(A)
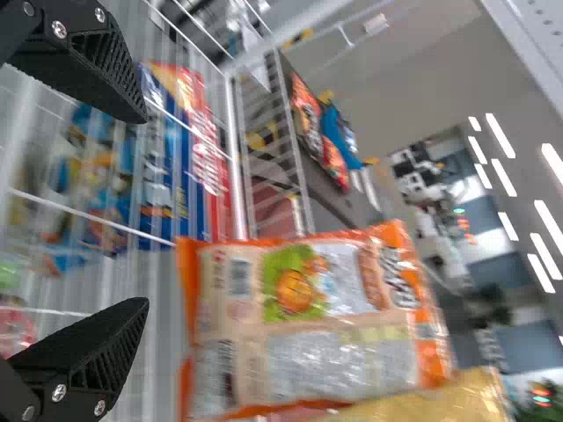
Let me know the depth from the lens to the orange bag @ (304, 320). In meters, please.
Roughly 0.271 metres
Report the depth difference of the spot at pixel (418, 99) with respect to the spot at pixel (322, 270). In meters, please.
Roughly 1.726 metres
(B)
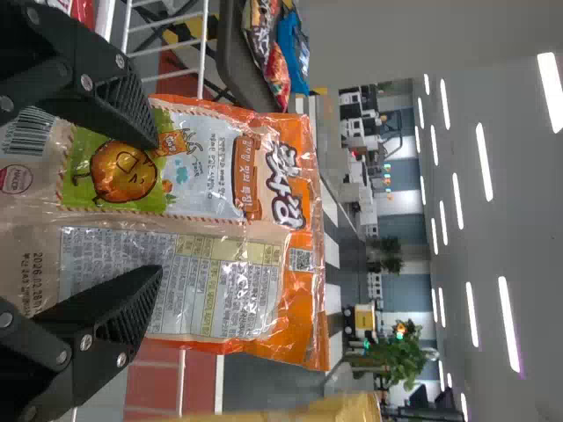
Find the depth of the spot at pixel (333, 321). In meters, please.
Roughly 5.890 metres
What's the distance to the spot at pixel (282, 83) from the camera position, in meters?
Roughly 1.272 metres
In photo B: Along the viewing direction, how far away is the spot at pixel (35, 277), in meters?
Roughly 0.139 metres
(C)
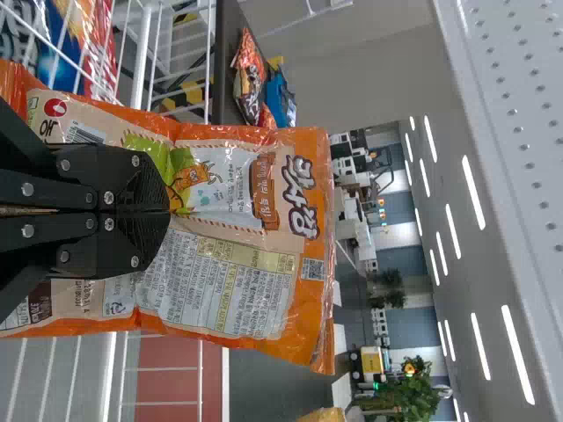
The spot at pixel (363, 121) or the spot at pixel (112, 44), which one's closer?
The spot at pixel (112, 44)
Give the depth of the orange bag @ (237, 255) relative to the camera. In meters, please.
Roughly 0.163 metres
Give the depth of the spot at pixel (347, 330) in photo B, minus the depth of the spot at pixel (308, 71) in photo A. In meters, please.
4.617 metres
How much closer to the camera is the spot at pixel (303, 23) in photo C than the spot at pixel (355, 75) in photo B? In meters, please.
0.292 metres
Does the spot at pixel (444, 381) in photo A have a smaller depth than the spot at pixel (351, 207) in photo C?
Yes
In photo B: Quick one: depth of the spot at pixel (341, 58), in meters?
Roughly 2.011 metres
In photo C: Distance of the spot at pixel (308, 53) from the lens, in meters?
Roughly 1.836 metres
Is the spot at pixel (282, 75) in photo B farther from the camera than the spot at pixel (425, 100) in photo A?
No
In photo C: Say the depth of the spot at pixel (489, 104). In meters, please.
Roughly 0.283 metres
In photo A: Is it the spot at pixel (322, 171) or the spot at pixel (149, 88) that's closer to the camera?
The spot at pixel (149, 88)
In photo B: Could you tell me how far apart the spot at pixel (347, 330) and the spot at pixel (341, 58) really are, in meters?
Roughly 5.674 metres
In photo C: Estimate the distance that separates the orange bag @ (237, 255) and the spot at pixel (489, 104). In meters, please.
Roughly 0.250 metres
